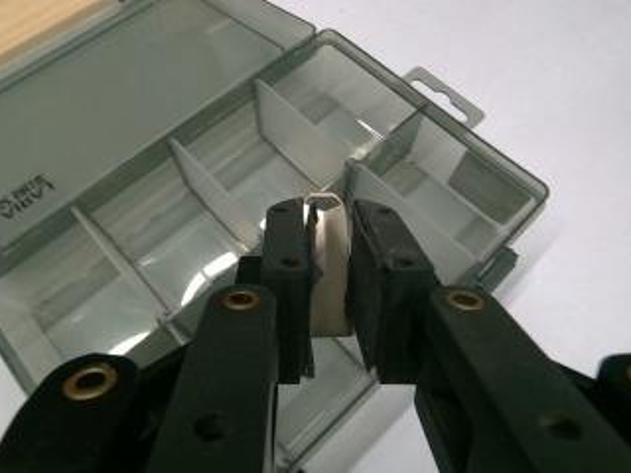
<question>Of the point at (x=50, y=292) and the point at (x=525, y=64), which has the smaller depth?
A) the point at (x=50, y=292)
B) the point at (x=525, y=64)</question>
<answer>A</answer>
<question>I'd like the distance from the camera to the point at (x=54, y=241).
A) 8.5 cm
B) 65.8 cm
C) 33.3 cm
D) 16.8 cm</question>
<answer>D</answer>
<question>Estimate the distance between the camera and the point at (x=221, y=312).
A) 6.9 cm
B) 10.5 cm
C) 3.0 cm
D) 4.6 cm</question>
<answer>A</answer>
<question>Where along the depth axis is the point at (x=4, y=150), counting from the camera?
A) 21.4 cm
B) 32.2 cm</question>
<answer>A</answer>
